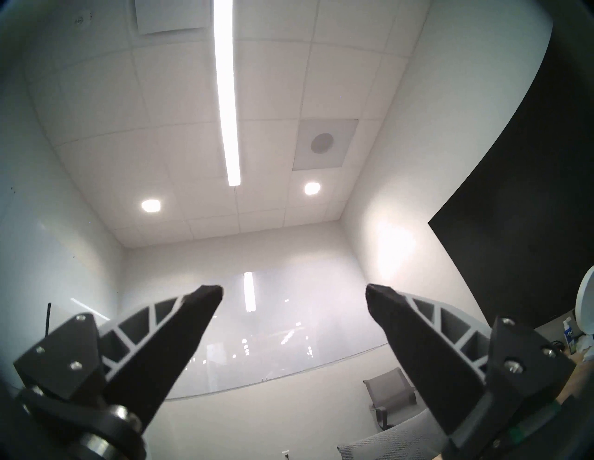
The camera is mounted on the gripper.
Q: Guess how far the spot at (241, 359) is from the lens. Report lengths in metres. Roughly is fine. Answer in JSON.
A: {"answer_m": 2.2}
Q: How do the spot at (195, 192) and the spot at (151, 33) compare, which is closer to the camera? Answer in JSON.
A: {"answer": "spot at (151, 33)"}
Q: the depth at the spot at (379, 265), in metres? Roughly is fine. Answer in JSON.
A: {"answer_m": 2.6}
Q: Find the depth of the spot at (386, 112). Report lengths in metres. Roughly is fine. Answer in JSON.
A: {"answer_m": 2.1}
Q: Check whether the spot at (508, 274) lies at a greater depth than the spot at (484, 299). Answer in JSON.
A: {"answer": false}
